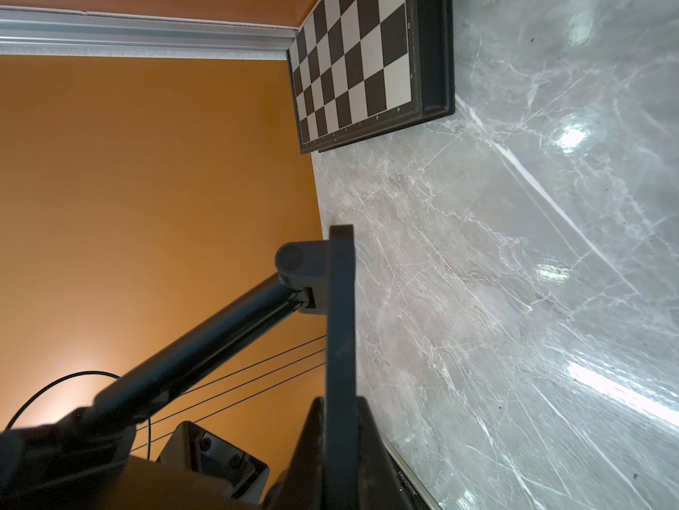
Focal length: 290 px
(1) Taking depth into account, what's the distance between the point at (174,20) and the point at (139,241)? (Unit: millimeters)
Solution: 362
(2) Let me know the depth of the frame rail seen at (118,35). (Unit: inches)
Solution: 17.7
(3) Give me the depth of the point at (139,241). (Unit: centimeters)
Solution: 54.0
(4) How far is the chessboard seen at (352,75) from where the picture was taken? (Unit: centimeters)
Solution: 32.2
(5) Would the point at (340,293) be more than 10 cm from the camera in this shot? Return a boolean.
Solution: false
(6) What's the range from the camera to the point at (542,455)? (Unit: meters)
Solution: 0.258
